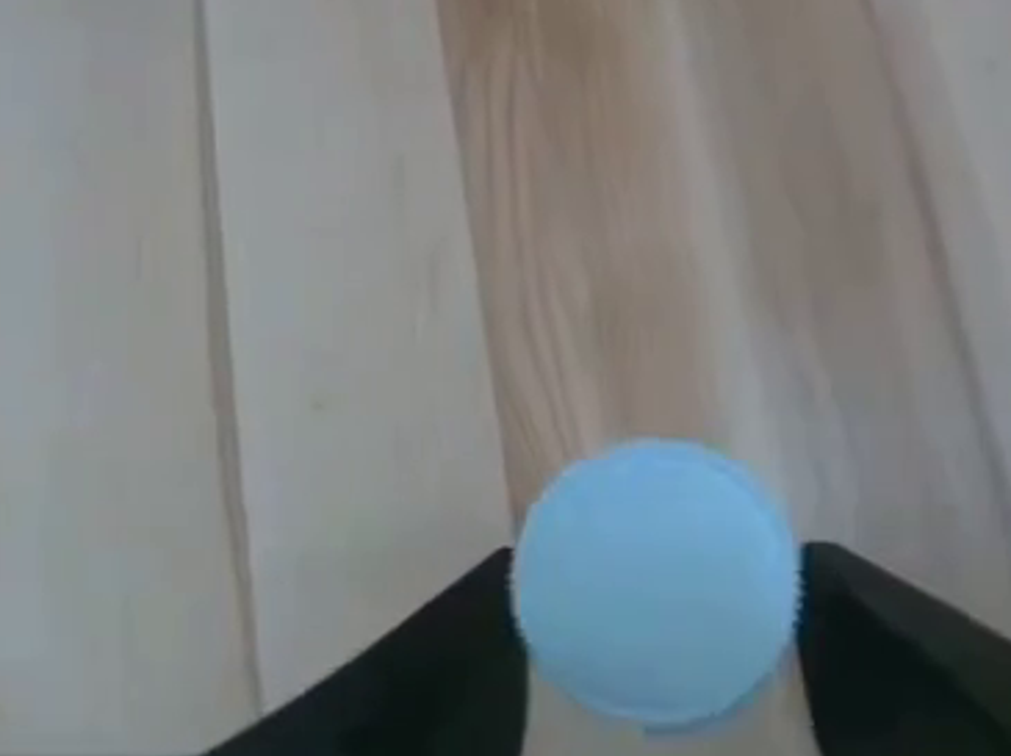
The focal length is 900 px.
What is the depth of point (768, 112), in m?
0.158
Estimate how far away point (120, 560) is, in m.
0.148
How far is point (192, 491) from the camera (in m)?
0.150
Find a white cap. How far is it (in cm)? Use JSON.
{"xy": [652, 585], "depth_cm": 8.0}
